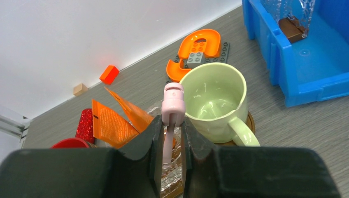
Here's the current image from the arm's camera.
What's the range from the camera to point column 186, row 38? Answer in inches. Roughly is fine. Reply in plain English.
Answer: Along the camera's viewing axis, point column 186, row 38 is 17 inches out.
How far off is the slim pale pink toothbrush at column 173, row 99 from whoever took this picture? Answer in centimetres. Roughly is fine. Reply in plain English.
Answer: The z-distance from the camera to the slim pale pink toothbrush at column 173, row 99 is 11 centimetres.
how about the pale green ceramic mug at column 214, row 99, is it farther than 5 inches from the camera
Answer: Yes
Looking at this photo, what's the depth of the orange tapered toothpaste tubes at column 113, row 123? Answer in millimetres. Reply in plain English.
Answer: Looking through the camera, the orange tapered toothpaste tubes at column 113, row 123 is about 196 millimetres away.
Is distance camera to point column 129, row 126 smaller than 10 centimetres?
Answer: No
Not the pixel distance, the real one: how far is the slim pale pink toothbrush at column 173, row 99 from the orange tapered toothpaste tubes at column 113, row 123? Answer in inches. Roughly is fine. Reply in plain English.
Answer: As the crow flies, the slim pale pink toothbrush at column 173, row 99 to the orange tapered toothpaste tubes at column 113, row 123 is 4 inches.
